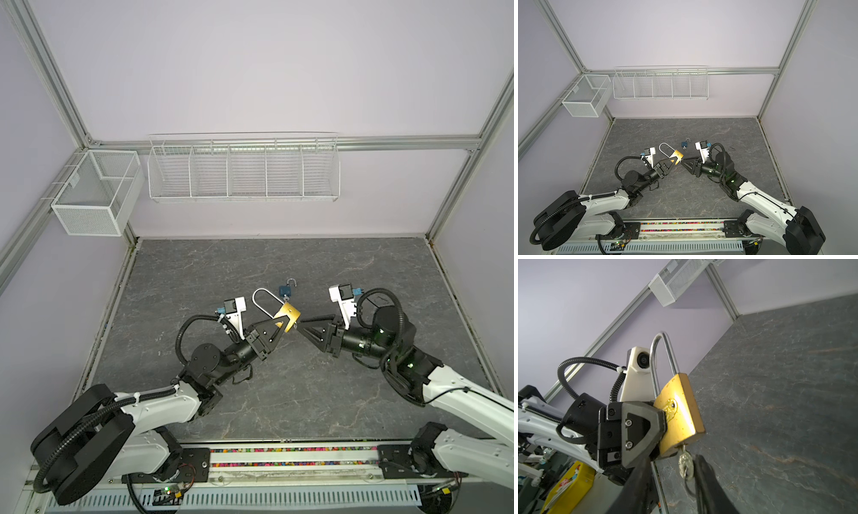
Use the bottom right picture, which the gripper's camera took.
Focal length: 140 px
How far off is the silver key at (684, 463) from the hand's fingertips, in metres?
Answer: 0.015 metres
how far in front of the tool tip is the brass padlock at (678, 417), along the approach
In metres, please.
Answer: 0.019 metres
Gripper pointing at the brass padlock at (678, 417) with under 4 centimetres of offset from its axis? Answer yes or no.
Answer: Yes
